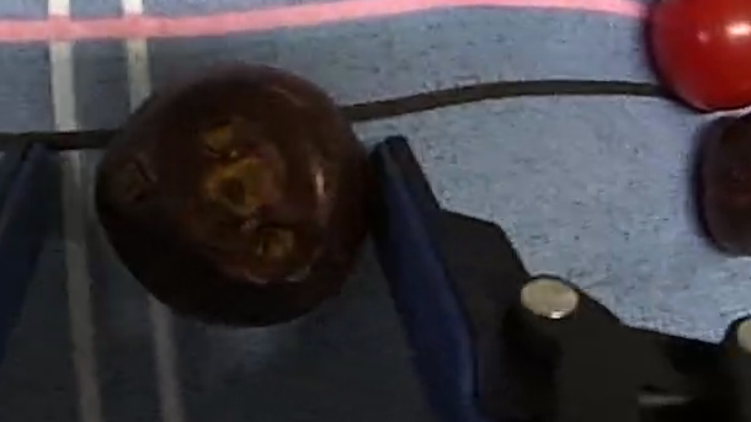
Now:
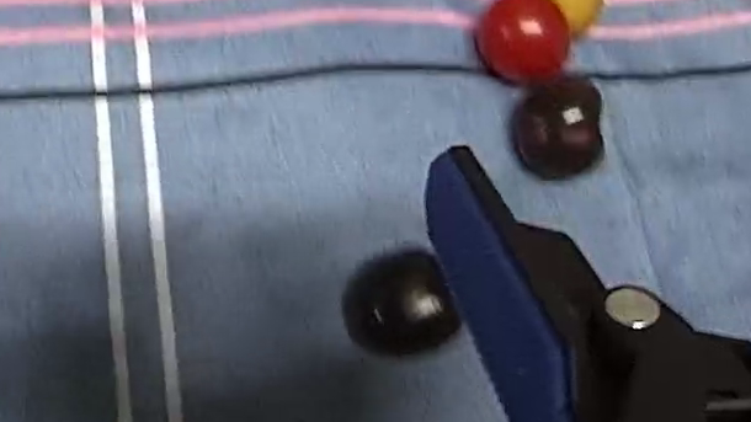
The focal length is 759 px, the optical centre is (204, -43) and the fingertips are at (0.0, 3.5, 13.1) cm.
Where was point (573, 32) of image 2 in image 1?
out of view
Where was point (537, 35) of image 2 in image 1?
[746, 41]
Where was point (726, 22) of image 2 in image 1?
out of view
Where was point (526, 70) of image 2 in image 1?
[725, 94]
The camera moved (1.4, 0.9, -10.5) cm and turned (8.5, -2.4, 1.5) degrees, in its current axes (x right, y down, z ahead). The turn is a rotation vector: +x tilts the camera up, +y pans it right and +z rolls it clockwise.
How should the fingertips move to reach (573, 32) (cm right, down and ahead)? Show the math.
Match in image 1: out of view, so can't triangulate
Estimated depth ~ 23.5 cm
Right of the camera ~ 12.5 cm
Down from the camera ~ 2.5 cm
Offset = (right, down, depth) - fingertips = (12.5, 2.5, 23.5) - (0.0, 3.5, 13.1) = (12.5, -1.0, 10.4) cm
Between the fingers? no
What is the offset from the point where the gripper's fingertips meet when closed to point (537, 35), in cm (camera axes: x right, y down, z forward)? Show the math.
Match in image 1: (746, 41)
Lens distortion: too large to triangulate
Estimated depth ~ 22.2 cm
Right of the camera ~ 10.5 cm
Down from the camera ~ 2.4 cm
Offset = (right, down, depth) - fingertips = (10.5, 2.4, 22.2) - (0.0, 3.5, 13.1) = (10.5, -1.1, 9.1) cm
Between the fingers? no
